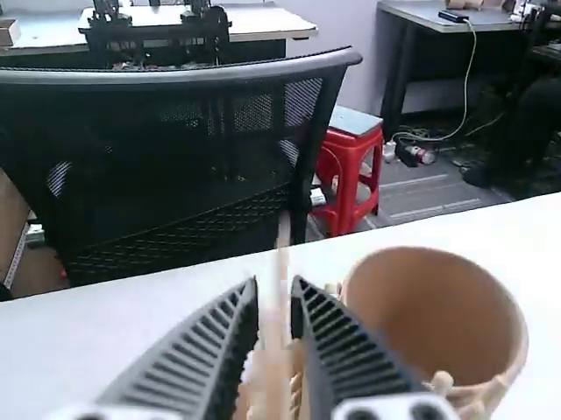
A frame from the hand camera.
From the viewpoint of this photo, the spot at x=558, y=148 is 1540 mm away.
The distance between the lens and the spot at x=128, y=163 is 460 mm.
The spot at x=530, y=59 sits 1275 mm from the camera.
